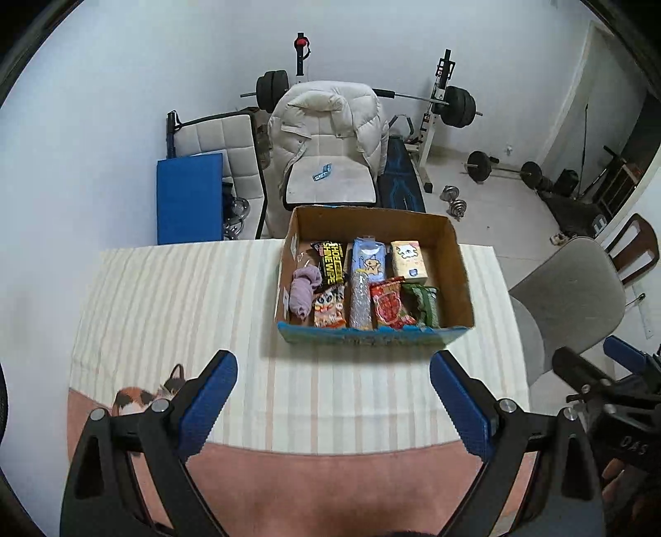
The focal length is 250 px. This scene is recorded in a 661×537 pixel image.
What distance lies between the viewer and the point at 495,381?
40.6 cm

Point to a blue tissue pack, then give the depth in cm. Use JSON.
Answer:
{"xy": [370, 258], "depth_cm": 51.4}

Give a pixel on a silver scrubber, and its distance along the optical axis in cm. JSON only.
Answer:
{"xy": [360, 302], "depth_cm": 45.0}

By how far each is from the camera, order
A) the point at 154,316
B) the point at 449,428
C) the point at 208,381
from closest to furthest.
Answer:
the point at 208,381 < the point at 449,428 < the point at 154,316

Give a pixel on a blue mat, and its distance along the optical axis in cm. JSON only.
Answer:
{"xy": [188, 194], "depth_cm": 82.1}

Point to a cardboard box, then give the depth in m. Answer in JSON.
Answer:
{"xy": [463, 285], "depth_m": 0.410}

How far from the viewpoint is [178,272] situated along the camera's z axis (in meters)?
0.528

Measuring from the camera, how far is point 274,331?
1.530ft

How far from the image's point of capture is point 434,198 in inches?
63.70

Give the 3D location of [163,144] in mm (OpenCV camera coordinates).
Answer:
(-644, -516, 740)

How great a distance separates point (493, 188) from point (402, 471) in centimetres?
218.7

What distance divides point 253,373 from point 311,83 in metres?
1.158

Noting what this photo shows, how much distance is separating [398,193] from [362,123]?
527 mm

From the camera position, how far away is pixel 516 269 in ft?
4.427

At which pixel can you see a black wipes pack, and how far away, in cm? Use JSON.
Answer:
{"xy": [333, 264], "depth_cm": 50.5}

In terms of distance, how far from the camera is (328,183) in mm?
1093

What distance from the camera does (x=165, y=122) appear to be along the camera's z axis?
705mm

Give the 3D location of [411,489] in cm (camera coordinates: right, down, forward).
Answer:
(13.9, 35.9, 30.5)

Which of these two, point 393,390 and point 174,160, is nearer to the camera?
point 393,390

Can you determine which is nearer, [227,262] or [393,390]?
[393,390]

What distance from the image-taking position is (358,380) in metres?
0.421

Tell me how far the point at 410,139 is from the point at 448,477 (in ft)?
6.683

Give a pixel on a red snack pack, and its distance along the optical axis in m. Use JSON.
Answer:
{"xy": [388, 304], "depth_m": 0.456}
